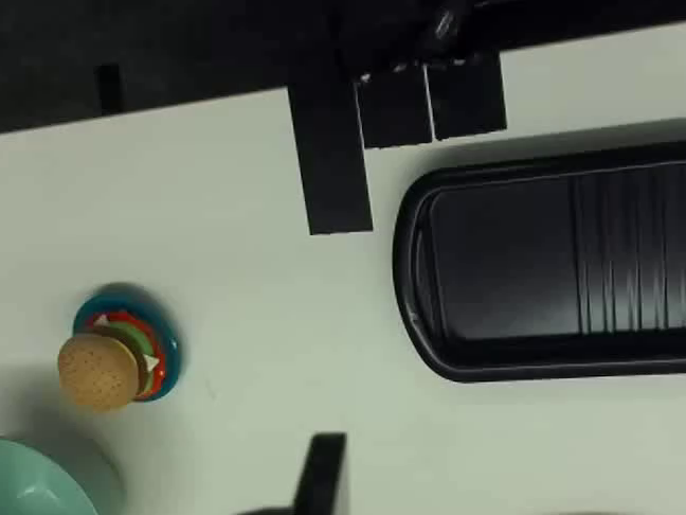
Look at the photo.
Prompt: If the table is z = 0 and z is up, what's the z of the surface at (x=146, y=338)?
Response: Approx. 3.9 cm.

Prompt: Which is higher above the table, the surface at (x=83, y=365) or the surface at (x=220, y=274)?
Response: The surface at (x=83, y=365).

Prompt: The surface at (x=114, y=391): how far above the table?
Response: Approx. 7.2 cm.

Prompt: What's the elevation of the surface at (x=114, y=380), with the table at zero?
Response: Approx. 7.2 cm.

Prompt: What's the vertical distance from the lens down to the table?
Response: Approx. 54.7 cm.

